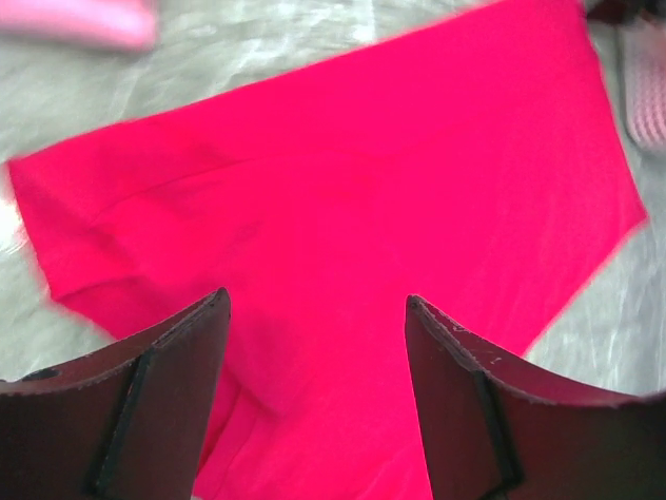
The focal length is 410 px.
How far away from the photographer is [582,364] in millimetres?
515

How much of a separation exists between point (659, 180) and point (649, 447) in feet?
2.53

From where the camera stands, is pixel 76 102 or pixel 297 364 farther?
pixel 297 364

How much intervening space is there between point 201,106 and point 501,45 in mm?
343

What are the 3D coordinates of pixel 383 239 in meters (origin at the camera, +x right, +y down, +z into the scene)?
(0.044, -0.009, 0.365)

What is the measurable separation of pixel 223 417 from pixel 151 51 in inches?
10.18

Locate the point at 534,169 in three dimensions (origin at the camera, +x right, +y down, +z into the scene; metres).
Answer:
(0.234, -0.093, 0.476)

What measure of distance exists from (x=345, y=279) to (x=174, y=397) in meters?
0.25

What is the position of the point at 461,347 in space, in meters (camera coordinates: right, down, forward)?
(0.029, 0.022, 0.095)

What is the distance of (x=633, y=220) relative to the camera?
585 mm

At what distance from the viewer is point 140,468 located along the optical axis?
0.08 meters

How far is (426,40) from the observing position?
40.1 centimetres

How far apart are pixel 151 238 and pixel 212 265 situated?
0.04 meters

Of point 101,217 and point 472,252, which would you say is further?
point 472,252

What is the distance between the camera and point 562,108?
0.51 metres

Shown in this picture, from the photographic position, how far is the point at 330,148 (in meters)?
0.34

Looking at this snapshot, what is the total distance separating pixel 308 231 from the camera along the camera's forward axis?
1.072 ft

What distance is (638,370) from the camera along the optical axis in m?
0.58

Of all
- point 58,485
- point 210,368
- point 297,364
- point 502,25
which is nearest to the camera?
point 58,485

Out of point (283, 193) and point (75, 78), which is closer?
point (75, 78)

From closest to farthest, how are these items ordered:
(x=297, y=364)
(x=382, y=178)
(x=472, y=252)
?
(x=297, y=364) < (x=382, y=178) < (x=472, y=252)

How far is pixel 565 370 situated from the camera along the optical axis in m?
0.50

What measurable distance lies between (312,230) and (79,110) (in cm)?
17.6
